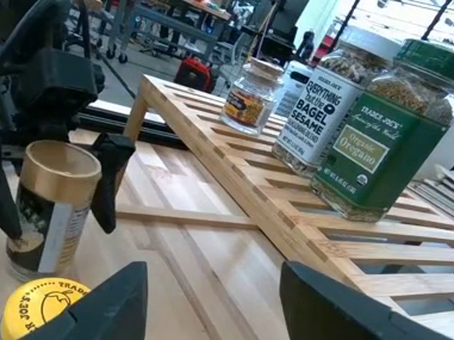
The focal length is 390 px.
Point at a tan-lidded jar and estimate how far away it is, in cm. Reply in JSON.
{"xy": [32, 263], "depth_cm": 31.9}
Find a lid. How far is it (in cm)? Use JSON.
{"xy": [422, 54], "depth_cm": 21.2}
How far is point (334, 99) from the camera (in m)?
0.270
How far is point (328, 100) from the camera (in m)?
0.274
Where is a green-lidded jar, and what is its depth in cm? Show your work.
Location: (400, 117)
Edge pixels: (355, 103), (429, 153)
Size in pixels = √((429 - 355)² + (153 - 103)²) = 89 px
Real size ≈ 5.3 cm
Depth = focal length · real size / size in pixels = 390 · 5.3 / 89 = 23.2 cm
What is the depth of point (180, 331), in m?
0.352
